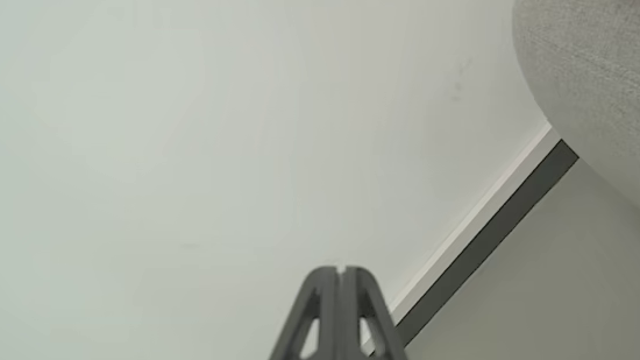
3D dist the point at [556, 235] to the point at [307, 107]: 35.7 centimeters.
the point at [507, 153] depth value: 73.5 centimeters.
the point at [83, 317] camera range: 77.5 centimeters.
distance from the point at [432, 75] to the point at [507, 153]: 15.1 centimeters.
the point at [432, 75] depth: 68.2 centimeters.
